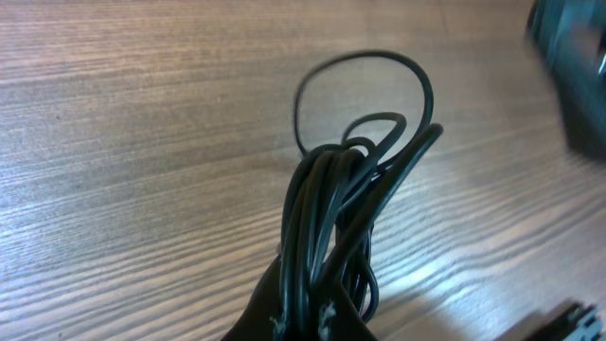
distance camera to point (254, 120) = 25.2 centimetres
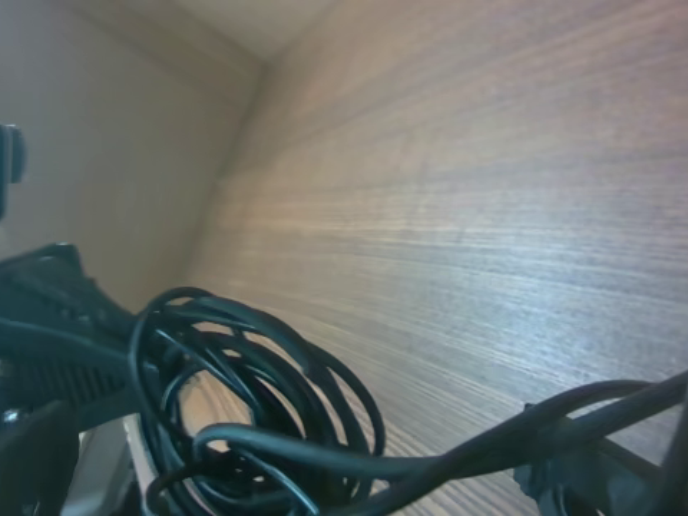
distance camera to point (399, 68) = 48.1 centimetres
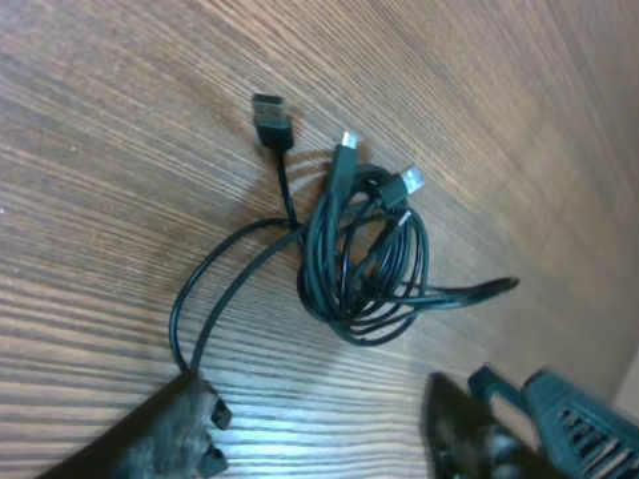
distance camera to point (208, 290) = 20.8 centimetres
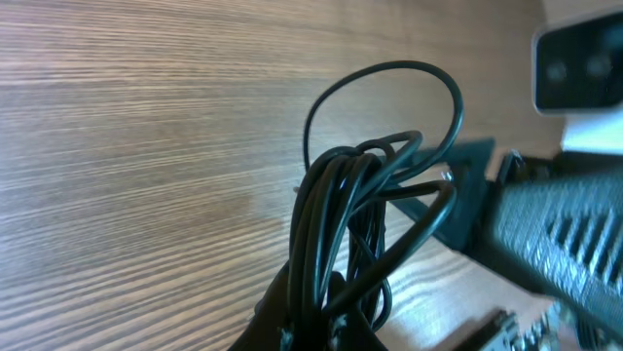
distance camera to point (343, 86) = 34.0 centimetres
